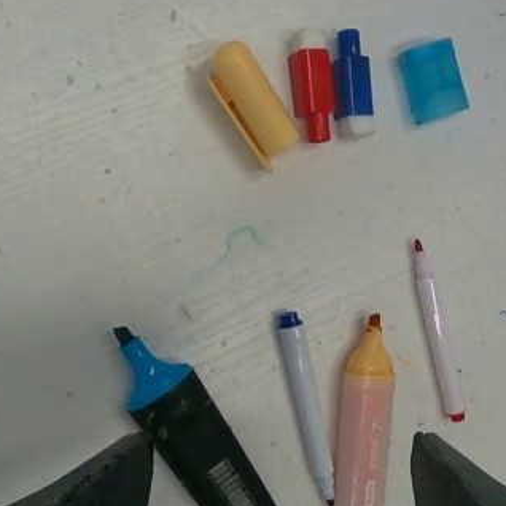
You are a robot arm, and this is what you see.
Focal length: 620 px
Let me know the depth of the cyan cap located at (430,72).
That's 10.1 inches.
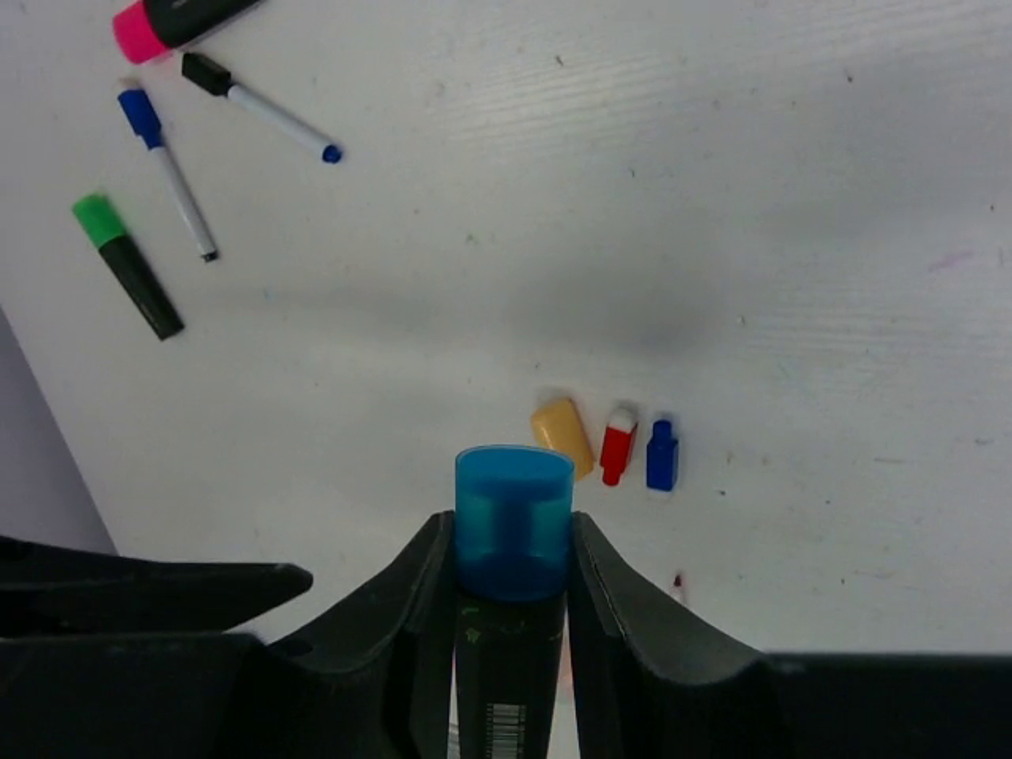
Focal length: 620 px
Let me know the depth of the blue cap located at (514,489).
That's 5.1 inches.
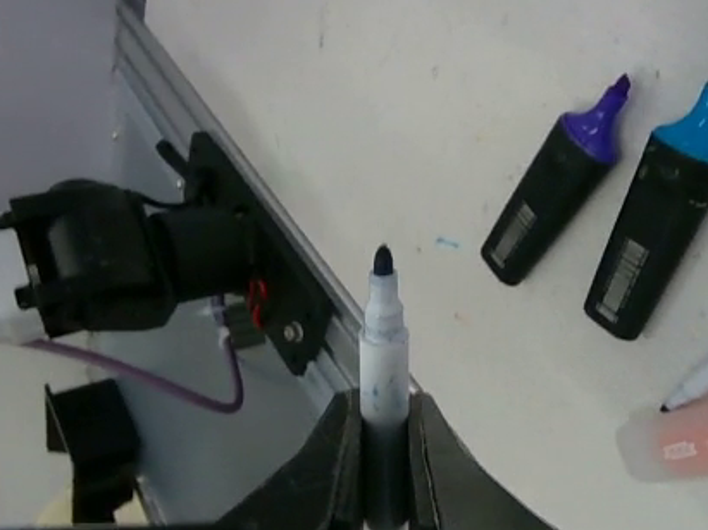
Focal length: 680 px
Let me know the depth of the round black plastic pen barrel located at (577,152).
That's 9.4 inches.
